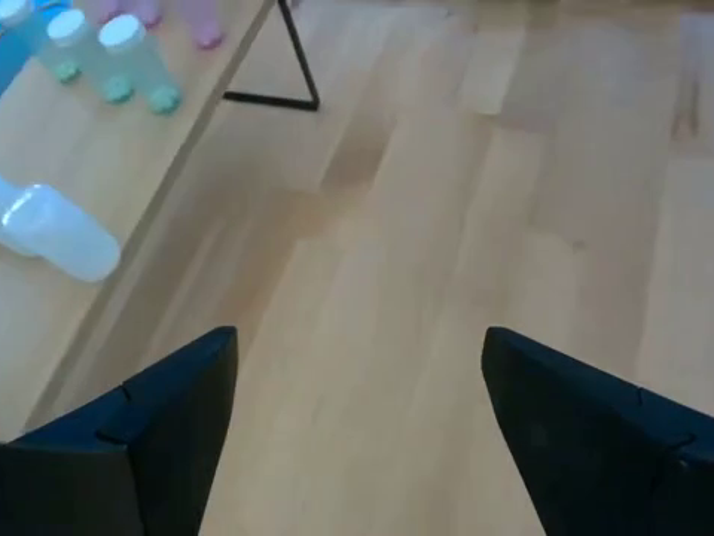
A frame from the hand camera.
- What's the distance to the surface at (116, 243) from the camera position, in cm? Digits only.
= 28.5
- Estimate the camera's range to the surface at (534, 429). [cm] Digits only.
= 8.7
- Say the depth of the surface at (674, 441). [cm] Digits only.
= 6.4
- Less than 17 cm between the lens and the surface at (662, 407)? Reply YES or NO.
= YES
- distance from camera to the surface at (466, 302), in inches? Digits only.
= 15.6
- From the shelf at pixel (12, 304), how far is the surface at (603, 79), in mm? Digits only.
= 526
